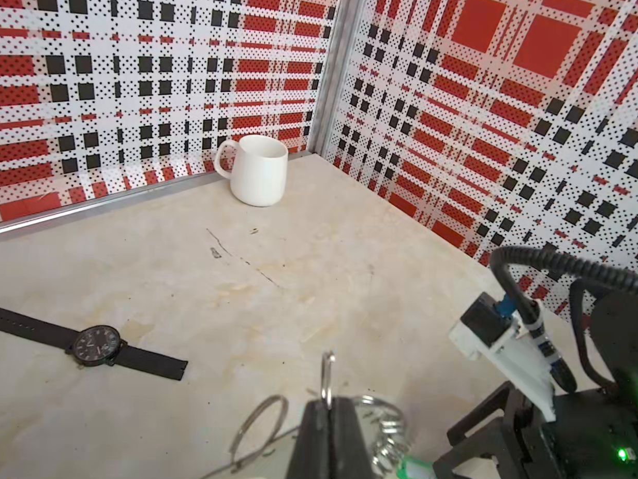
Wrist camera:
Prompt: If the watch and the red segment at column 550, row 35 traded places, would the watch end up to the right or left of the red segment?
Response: right

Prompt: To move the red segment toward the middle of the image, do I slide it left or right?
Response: left

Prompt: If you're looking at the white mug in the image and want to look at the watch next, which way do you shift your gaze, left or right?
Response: left

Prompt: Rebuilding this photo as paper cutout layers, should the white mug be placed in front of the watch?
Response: no

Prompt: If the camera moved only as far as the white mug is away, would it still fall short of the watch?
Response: no

